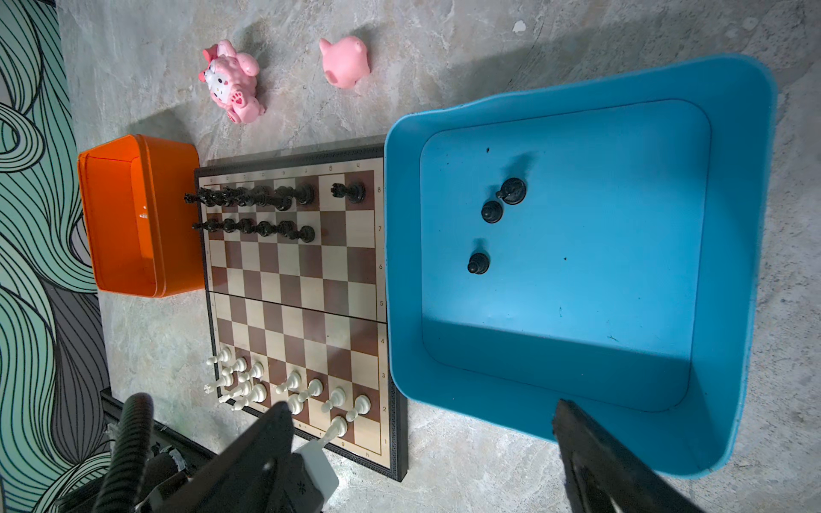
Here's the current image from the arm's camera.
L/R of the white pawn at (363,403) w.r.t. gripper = left
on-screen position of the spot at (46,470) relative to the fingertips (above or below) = below
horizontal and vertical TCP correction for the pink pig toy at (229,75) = 18.4 cm to the left, 10.5 cm up
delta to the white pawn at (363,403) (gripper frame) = 5.2 cm to the left, 15.1 cm down, 12.1 cm forward
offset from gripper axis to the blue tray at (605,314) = 12.5 cm to the right, 3.4 cm down
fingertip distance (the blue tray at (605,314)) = 15.9 cm
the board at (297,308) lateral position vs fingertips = 12.7 cm to the left
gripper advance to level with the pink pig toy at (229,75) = 26.4 cm
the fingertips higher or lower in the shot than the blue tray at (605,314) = lower
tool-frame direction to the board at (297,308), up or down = down
